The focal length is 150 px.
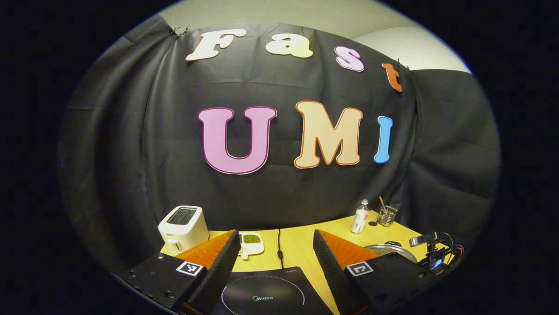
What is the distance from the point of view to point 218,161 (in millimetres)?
539

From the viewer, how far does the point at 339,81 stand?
57.9 cm

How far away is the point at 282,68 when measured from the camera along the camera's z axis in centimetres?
53.2

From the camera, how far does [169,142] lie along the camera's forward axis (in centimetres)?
49.3

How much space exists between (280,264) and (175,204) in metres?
0.52

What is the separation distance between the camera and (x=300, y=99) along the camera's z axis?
55.4cm

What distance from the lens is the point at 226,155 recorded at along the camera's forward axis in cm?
54.2

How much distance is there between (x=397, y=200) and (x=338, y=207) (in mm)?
468

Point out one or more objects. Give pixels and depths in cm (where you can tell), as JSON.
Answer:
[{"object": "small white dish", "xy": [251, 242], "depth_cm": 47.4}, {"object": "induction cooktop", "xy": [263, 298]}, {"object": "white toaster", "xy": [183, 225], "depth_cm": 34.2}]

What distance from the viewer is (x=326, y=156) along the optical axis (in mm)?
604

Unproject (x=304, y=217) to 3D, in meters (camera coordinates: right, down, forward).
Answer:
(0.120, 0.319, 0.644)

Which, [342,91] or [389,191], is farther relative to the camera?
[389,191]

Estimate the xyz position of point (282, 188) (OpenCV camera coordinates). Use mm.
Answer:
(12, 142, 594)

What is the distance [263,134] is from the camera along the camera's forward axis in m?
0.55

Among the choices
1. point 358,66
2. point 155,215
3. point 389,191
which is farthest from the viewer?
point 389,191

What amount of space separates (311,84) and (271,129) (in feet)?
0.92

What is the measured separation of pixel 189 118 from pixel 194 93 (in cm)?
12.5

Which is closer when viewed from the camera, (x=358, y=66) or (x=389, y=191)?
(x=358, y=66)
